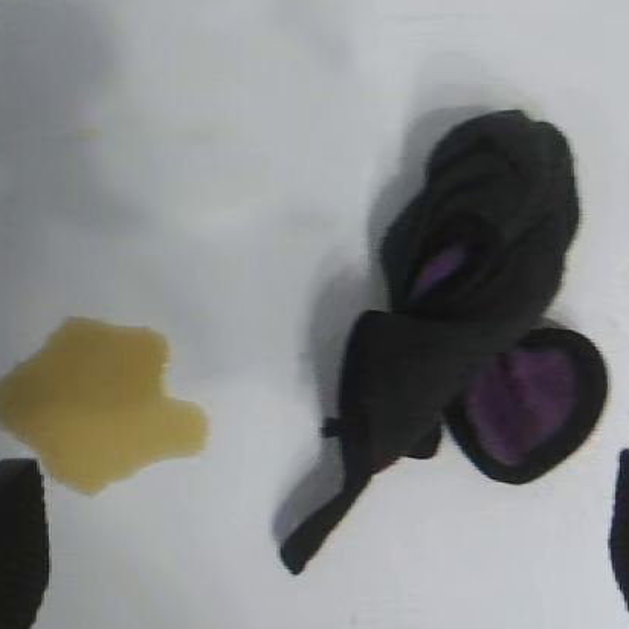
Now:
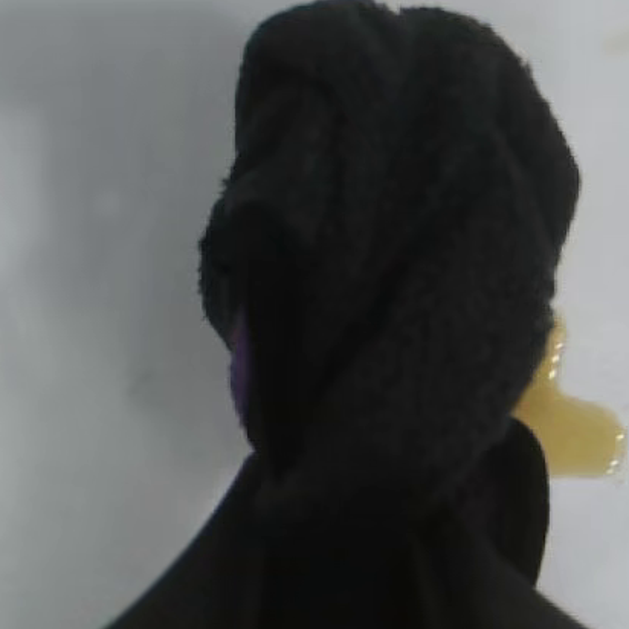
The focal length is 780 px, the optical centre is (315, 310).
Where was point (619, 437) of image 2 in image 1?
[209, 424]
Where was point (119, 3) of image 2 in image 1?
out of view
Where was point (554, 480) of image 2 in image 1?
[169, 460]
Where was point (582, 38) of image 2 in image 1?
[162, 136]
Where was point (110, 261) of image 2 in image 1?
out of view
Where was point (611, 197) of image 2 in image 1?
[191, 251]
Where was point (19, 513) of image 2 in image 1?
out of view
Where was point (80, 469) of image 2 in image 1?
out of view
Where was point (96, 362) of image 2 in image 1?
out of view
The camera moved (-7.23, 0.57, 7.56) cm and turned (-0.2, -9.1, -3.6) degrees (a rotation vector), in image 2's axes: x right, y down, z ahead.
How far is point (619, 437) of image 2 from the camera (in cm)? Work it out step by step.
In image 1: (209, 424)
Lens distortion: small
Corrected for the turn = (209, 424) rotated by (0.2, 9.1, 3.6) degrees = (327, 417)
Parallax in x = 327 - 619 = -292 px
Pixels from centre = 327 - 315 = 12 px
Depth = (focal length * move right - pixels from centre * move ahead) / parallax = (780 * (-7.23) - 12 * 7.56) / (-292) = (-5639.4 - 90.72) / (-292) = -5730.12 / (-292) = 19.6 cm
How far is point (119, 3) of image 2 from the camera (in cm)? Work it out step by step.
In image 1: out of view, so can't triangulate
Estimated depth: about 23.6 cm
